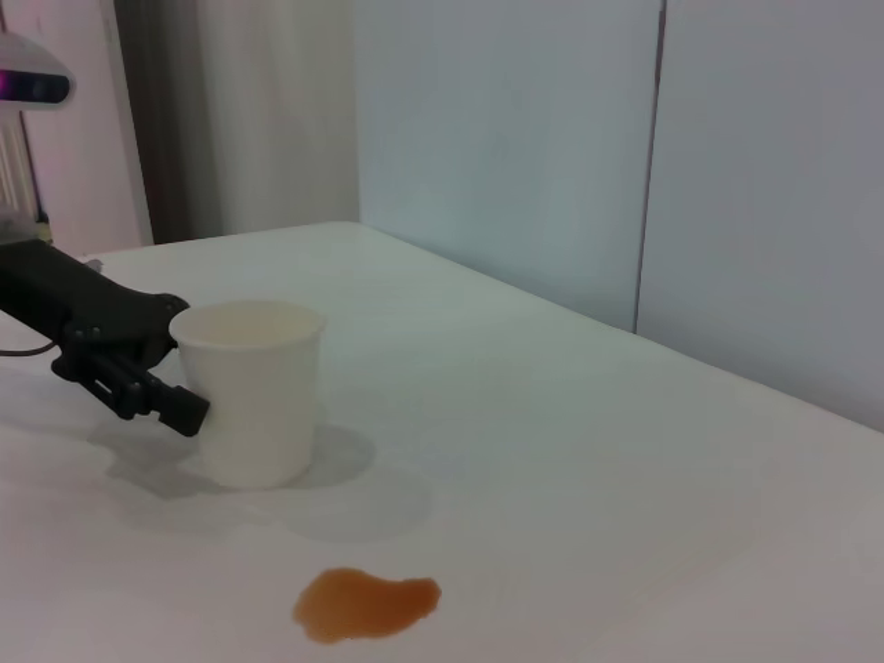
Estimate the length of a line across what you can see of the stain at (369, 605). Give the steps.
True size ≈ 5.8 cm
Edge pixels: (294, 605), (437, 605)
Size in the image = 437 - 294 = 143 px
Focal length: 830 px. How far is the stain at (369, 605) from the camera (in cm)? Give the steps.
Distance from the camera = focal length × true size / size in the image = 830 × 5.8 / 143 = 33.7 cm
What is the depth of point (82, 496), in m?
0.416
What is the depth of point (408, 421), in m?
0.498
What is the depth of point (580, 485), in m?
0.435
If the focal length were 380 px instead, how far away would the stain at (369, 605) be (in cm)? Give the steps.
Distance from the camera = focal length × true size / size in the image = 380 × 5.8 / 143 = 15.4 cm
